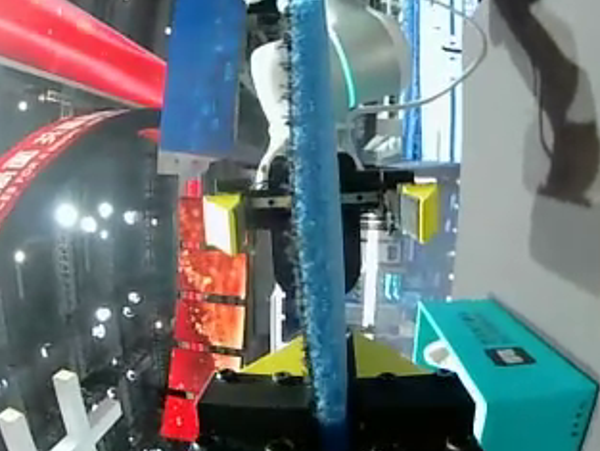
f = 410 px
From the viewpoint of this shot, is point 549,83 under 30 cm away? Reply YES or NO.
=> NO
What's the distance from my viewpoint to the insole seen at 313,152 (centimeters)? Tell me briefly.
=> In this image, the depth of the insole seen at 313,152 is roughly 7.5 cm.
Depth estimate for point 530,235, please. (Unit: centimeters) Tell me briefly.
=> Point 530,235 lies at roughly 53.1 cm from the camera.
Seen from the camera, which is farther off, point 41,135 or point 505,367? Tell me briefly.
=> Looking at point 41,135 and point 505,367, the one further back is point 41,135.
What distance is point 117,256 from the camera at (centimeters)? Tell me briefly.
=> Seen from the camera, point 117,256 lies at a depth of 630.7 cm.
